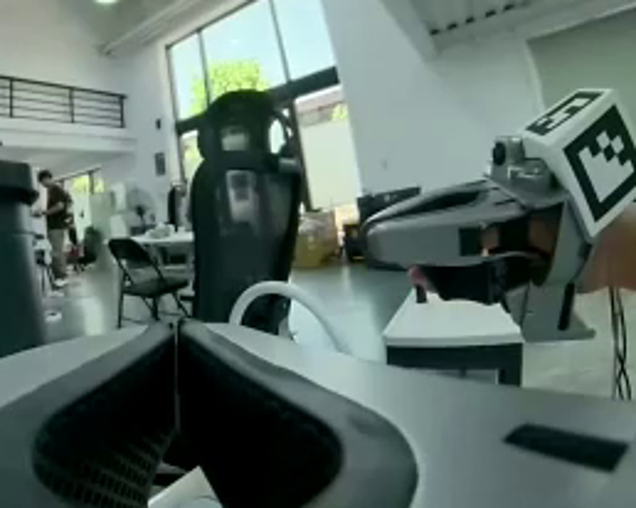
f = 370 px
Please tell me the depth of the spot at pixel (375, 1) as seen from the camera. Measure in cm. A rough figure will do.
Approximately 422 centimeters.
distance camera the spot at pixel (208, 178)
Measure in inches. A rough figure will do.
Approximately 25 inches.
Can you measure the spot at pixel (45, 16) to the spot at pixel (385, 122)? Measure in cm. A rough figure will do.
Approximately 552 centimeters.
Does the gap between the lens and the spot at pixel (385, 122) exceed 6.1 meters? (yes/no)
No.
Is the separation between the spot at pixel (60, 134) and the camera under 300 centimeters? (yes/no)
No.
